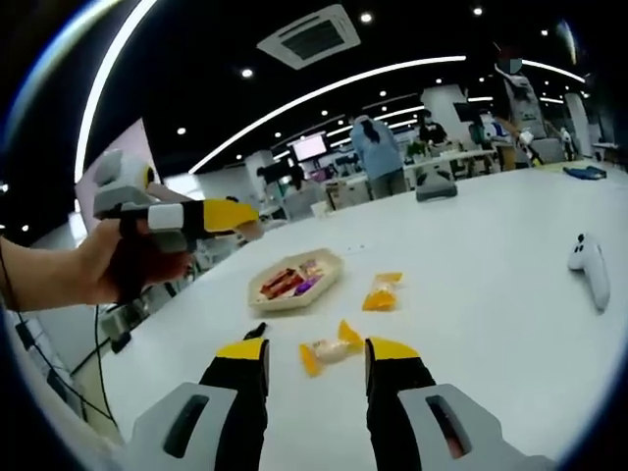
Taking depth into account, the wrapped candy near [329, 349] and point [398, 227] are 0.43 m apart.
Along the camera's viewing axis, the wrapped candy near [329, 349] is 0.21 m out.
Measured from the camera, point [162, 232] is 0.14 m away.
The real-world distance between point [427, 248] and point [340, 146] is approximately 5.20 m.
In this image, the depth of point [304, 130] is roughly 4.89 m.
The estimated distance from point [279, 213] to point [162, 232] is 3.83 m.
